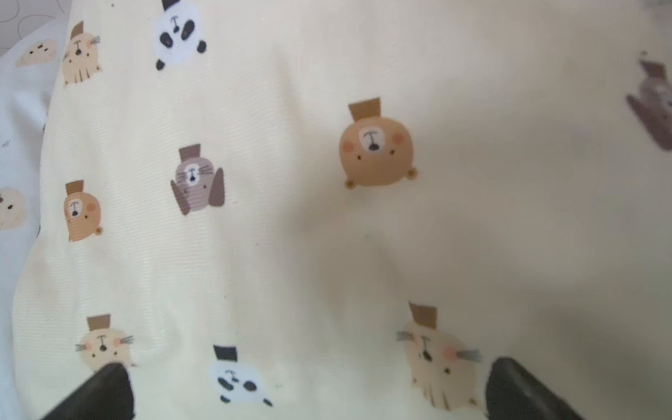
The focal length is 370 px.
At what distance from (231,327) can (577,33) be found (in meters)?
0.154

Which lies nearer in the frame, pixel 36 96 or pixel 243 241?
pixel 243 241

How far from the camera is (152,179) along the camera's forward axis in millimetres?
159

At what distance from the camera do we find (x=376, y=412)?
13.9cm

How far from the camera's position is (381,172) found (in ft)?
0.394

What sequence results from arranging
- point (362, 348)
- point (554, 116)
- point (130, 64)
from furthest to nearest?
point (130, 64)
point (362, 348)
point (554, 116)

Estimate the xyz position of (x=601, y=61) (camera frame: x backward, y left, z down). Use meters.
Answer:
(-0.107, -0.075, -0.040)

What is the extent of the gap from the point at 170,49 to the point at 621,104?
0.527 ft

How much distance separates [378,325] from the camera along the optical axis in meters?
0.129

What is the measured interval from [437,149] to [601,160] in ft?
0.136

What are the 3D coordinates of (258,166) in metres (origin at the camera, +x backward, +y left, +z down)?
(-0.137, 0.030, -0.016)

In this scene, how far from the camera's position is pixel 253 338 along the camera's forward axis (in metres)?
0.151

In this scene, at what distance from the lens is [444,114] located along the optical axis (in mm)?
111

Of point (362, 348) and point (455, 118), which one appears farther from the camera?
point (362, 348)

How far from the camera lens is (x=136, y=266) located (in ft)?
0.554

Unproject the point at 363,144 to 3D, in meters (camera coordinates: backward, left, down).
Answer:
(-0.121, -0.009, -0.020)

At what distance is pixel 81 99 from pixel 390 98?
16.8 cm

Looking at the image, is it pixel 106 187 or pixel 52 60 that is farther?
pixel 52 60

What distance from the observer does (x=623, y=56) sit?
0.108 meters

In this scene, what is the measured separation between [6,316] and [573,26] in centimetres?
34.0

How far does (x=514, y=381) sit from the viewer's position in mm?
91

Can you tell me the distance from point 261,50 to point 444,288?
0.098 metres

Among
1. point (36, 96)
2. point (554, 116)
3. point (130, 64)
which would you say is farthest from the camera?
point (36, 96)
